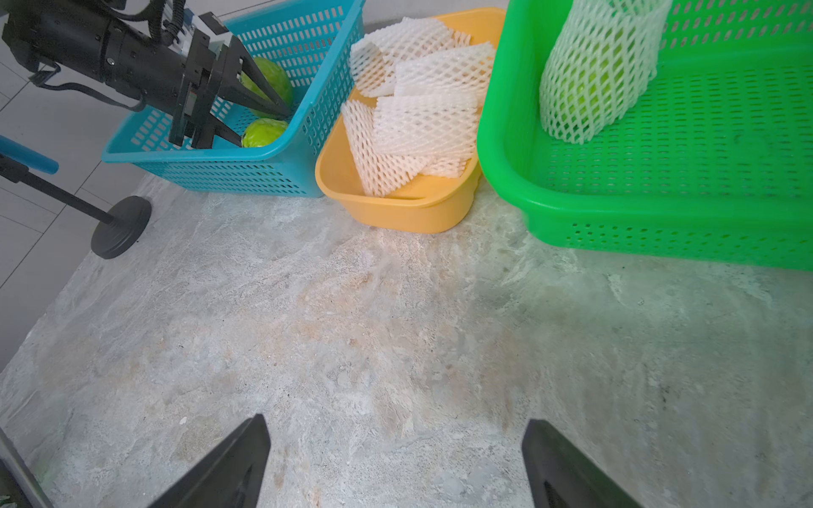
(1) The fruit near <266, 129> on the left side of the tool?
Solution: Yep
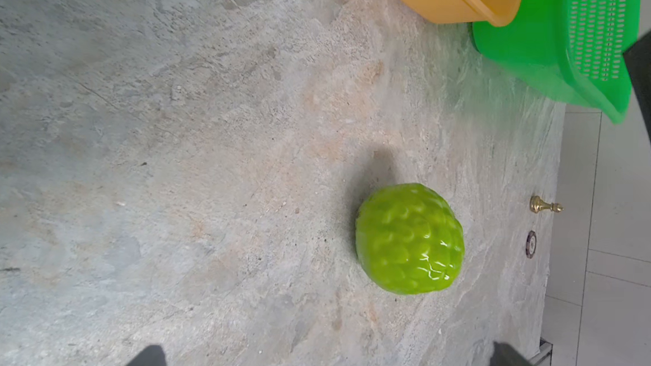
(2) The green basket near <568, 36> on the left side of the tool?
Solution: Nope
